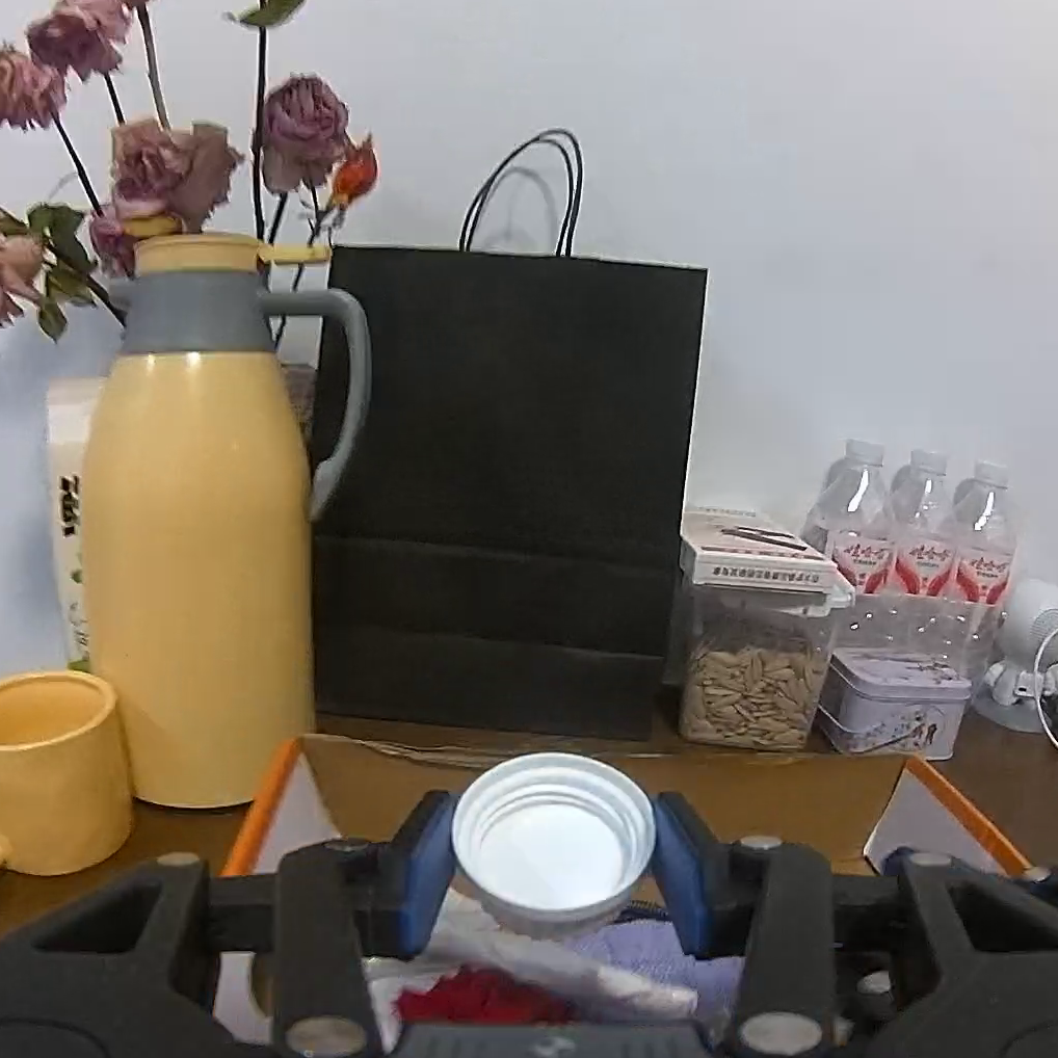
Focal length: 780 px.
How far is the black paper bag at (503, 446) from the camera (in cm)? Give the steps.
Actual span ≈ 32.7 cm
Edge pixels: (482, 725), (519, 256)
Apparent span = sqrt((519 - 482)^2 + (725 - 256)^2) = 470 px
Distance from the camera = focal length * actual span / apparent span = 780 * 32.7 / 470 = 54.3 cm
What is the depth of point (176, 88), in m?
0.498
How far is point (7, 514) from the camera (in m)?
0.616
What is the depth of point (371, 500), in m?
0.517
